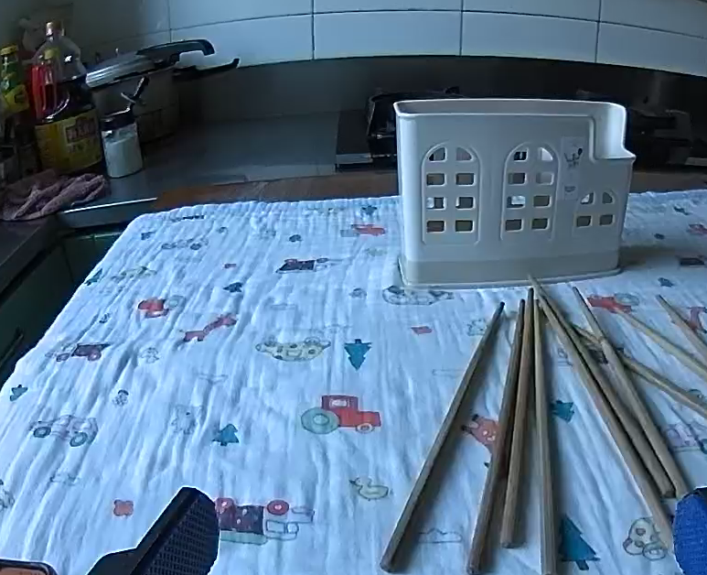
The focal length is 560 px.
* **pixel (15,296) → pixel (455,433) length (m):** 0.64
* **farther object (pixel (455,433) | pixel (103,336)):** pixel (103,336)
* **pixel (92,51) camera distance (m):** 1.16
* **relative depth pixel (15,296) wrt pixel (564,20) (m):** -0.47
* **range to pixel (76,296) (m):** 0.50
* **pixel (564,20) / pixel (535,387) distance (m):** 1.12
